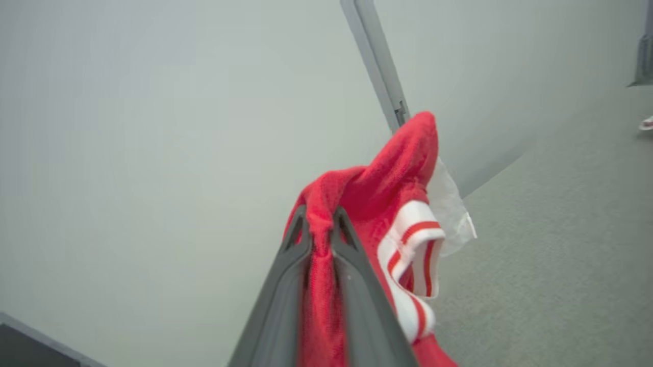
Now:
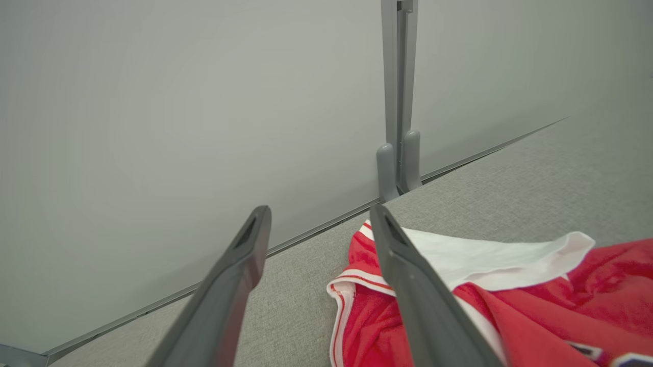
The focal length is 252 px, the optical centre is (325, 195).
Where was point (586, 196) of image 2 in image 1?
[535, 208]
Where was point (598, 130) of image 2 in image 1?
[548, 165]
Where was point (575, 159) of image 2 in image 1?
[531, 188]
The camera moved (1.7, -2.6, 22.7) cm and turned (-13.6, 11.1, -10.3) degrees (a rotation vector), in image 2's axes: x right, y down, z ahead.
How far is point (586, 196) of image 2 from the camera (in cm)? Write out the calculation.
In image 1: (535, 208)
Lens distortion: too large to triangulate
Estimated depth ≈ 21.2 cm
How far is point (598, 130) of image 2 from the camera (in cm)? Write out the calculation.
In image 1: (548, 165)
Lens distortion: too large to triangulate
Estimated depth ≈ 26.9 cm
